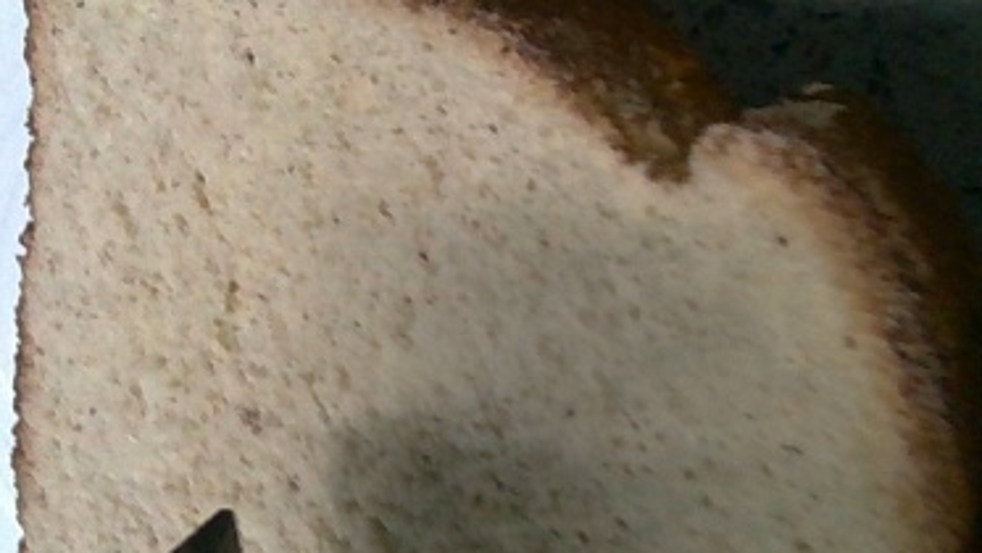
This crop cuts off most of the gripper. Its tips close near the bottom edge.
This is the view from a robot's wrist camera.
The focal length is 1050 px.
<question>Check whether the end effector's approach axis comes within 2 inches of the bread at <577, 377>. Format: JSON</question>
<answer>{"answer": true}</answer>
